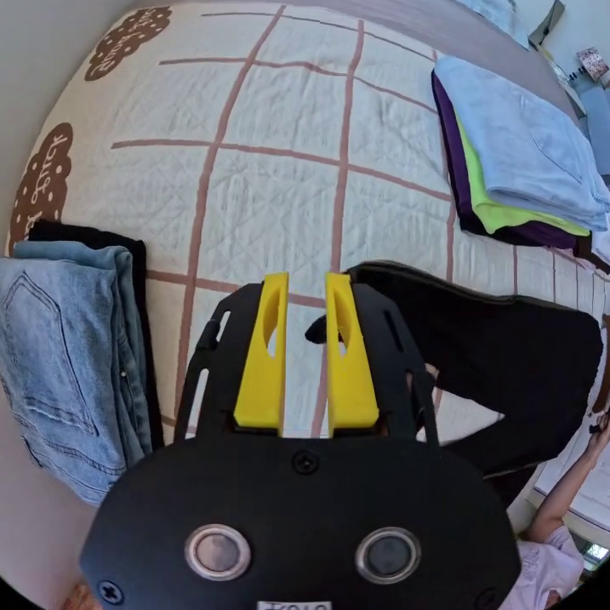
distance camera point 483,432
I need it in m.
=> 0.443 m.
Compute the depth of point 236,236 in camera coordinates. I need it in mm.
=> 369 mm.
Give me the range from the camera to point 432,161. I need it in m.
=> 0.404 m.
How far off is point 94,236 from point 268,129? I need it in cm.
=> 37.4 cm.
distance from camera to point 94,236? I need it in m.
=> 0.309 m.
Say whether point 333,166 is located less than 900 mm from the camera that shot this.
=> Yes.
